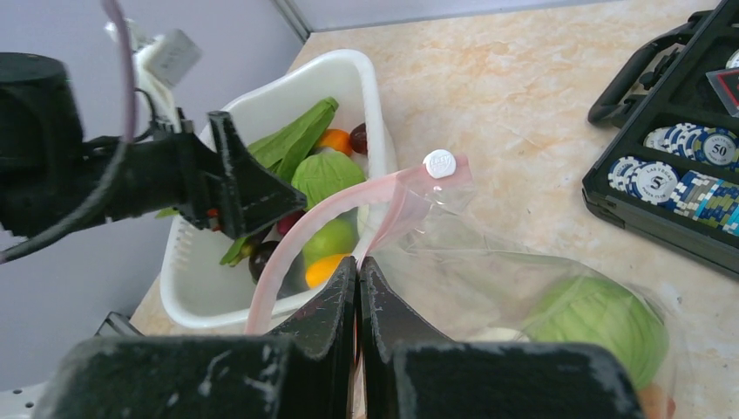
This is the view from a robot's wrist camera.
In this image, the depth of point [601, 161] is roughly 36 centimetres.
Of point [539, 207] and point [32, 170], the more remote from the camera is point [539, 207].
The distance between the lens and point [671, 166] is 33 centimetres.
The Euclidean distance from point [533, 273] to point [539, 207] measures 8 centimetres.
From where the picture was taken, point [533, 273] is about 39 centimetres away.
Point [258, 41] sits 83 centimetres from the camera.
